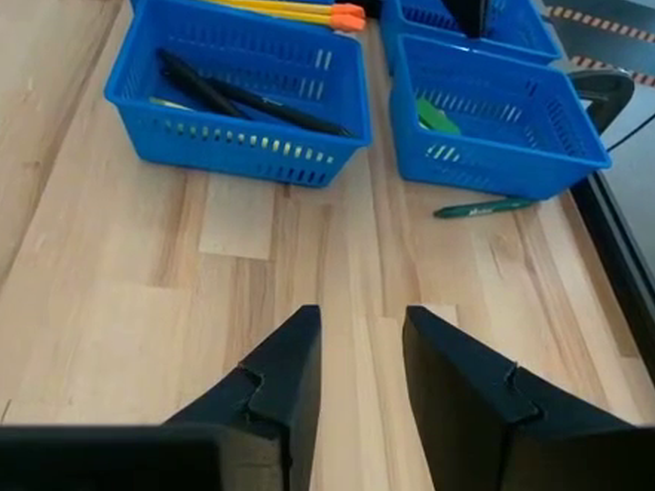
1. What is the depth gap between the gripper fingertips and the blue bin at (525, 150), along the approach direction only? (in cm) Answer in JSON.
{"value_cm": 22.7}
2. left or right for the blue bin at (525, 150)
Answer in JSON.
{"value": "right"}
